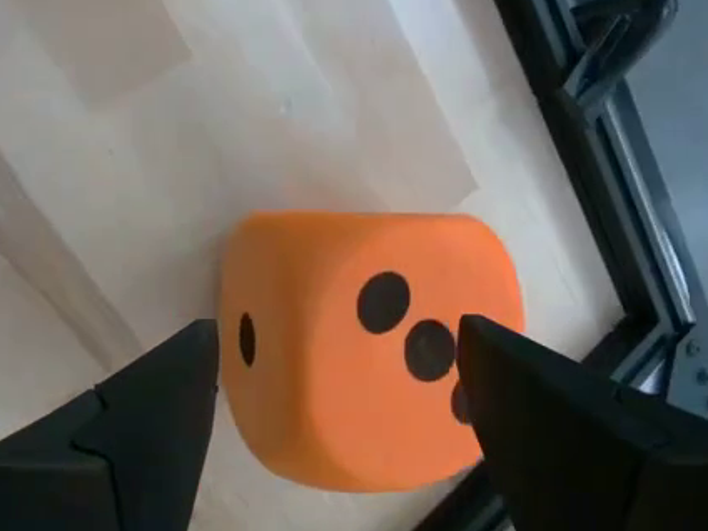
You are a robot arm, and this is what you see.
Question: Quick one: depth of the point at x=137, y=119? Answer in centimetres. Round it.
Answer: 19 cm

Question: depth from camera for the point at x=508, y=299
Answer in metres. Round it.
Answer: 0.17 m

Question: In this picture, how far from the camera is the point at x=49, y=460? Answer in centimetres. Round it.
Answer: 5 cm

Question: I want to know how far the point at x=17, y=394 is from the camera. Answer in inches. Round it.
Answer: 7 in

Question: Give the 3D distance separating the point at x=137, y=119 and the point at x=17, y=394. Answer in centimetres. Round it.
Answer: 10 cm

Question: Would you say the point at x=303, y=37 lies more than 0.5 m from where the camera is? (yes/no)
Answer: No

